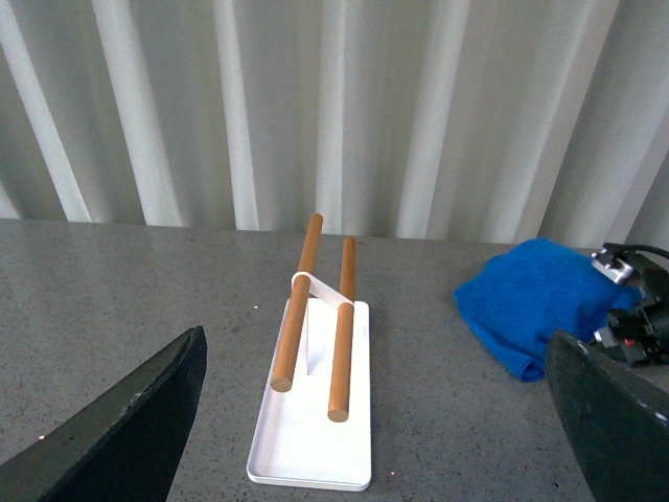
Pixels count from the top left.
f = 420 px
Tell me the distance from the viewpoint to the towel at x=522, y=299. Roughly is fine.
Somewhere near 493mm.

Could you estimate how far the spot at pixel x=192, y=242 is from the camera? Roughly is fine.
I'd estimate 682mm.

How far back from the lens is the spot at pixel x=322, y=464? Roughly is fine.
The depth is 361mm.

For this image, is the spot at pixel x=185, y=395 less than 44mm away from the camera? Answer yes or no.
No

